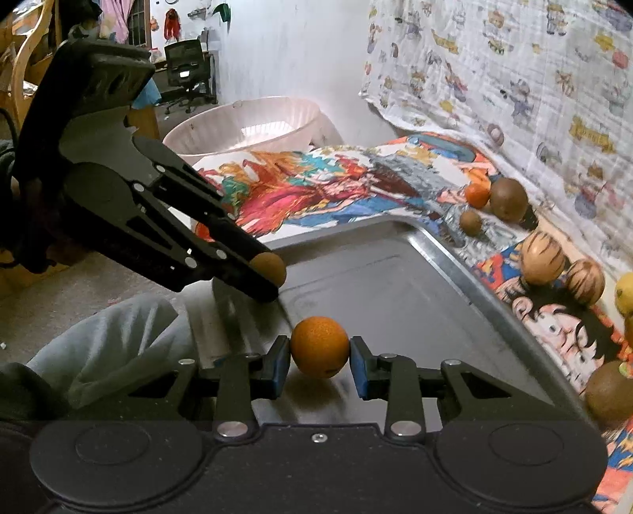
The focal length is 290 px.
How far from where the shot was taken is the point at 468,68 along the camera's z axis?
36.9cm

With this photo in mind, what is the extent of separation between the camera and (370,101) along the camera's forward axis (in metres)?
0.650

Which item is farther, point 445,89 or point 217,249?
point 445,89

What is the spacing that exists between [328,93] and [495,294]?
0.888 metres

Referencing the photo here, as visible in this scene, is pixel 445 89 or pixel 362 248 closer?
pixel 362 248

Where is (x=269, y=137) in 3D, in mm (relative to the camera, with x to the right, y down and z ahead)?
(-205, -545, 1093)

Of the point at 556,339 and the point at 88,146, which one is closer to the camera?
the point at 88,146

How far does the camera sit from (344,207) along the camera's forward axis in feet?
1.022

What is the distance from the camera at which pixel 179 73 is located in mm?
2667

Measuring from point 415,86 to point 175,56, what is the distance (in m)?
3.522

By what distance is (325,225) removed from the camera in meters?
0.295

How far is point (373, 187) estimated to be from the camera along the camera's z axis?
337 millimetres

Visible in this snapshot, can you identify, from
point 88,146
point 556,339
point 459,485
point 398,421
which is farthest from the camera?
point 556,339

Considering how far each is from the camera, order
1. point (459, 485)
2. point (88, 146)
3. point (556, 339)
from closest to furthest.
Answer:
1. point (459, 485)
2. point (88, 146)
3. point (556, 339)

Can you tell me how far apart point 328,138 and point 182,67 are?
309.6cm

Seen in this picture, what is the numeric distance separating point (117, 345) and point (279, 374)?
12.90 inches

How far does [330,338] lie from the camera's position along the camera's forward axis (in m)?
0.141

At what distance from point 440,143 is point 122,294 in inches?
49.07

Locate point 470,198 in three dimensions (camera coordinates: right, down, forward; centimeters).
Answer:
(19.3, -9.6, 33.6)

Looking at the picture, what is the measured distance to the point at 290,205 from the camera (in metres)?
0.312

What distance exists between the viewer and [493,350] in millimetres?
196

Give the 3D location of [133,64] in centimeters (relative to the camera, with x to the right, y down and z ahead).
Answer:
(-10.8, -12.1, 11.3)

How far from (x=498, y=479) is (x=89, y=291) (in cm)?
147.9
